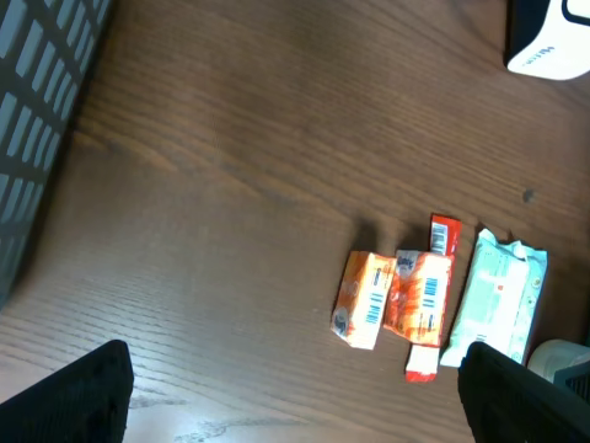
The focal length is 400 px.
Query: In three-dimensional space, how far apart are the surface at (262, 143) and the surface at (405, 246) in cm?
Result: approx. 16.4 cm
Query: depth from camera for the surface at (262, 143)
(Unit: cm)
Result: approx. 35.1 cm
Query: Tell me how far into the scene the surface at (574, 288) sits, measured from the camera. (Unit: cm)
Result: approx. 42.2 cm
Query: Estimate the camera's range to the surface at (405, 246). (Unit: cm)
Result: approx. 37.9 cm
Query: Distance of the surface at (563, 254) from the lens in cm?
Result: approx. 42.0 cm
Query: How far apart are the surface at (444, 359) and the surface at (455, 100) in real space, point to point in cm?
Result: approx. 25.2 cm
